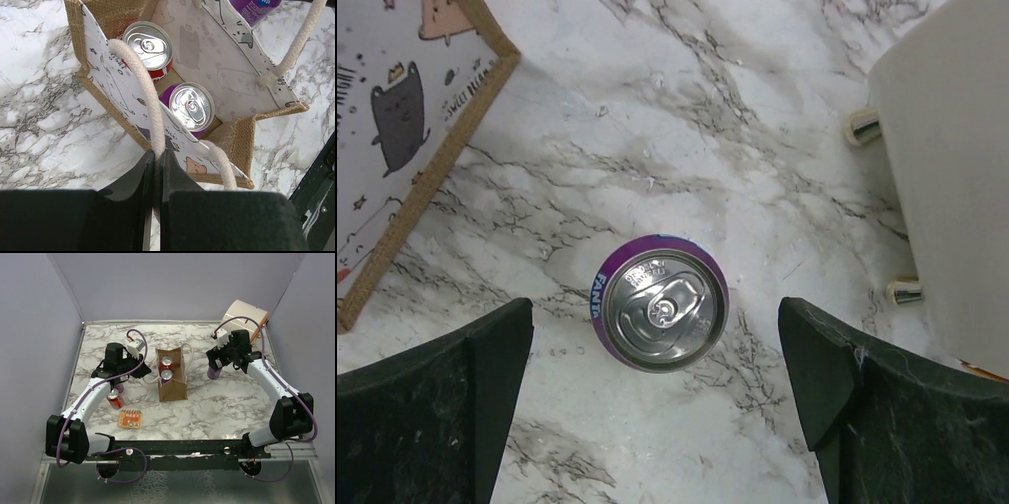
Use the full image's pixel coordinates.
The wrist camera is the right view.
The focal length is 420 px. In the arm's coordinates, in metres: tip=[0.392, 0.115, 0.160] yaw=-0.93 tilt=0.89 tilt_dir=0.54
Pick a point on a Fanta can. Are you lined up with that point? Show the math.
Fanta can: at (665, 306)
Where the gripper would land if lowered vertically: (650, 296)
Error right in the picture ≈ 0.006 m
Error up in the picture ≈ -0.004 m
Picture right, in the arm's axes = (cos(yaw), sin(yaw)) = (cos(-0.93), sin(-0.93)) = (0.598, -0.802)
Picture up, in the arm's axes = (-sin(yaw), cos(yaw)) = (0.802, 0.598)
Move = error right × picture right + error up × picture up = 0.006 × (0.598, -0.802) + (-0.004) × (0.802, 0.598) = (0.000, -0.007) m
Goal = tip + move = (0.392, 0.115) + (0.000, -0.007) = (0.392, 0.108) m
Distance to move = √(0.000² + (-0.007)²) = 0.007 m
Lined up (within 0.02 m)? 0.007 < 0.02, so yes
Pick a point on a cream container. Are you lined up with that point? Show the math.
Cream container: at (958, 178)
Where the gripper would land if lowered vertically: (650, 296)
Error right in the picture ≈ 0.138 m
Error up in the picture ≈ 0.052 m
Picture right, in the arm's axes = (cos(yaw), sin(yaw)) = (cos(-0.93), sin(-0.93)) = (0.598, -0.802)
Picture up, in the arm's axes = (-sin(yaw), cos(yaw)) = (0.802, 0.598)
Move = error right × picture right + error up × picture up = 0.138 × (0.598, -0.802) + 0.052 × (0.802, 0.598) = (0.124, -0.080) m
Goal = tip + move = (0.392, 0.115) + (0.124, -0.080) = (0.516, 0.035) m
Distance to move = √(0.124² + (-0.080)²) = 0.148 m
Lined up (within 0.02 m)? 0.148 ≥ 0.02, so no
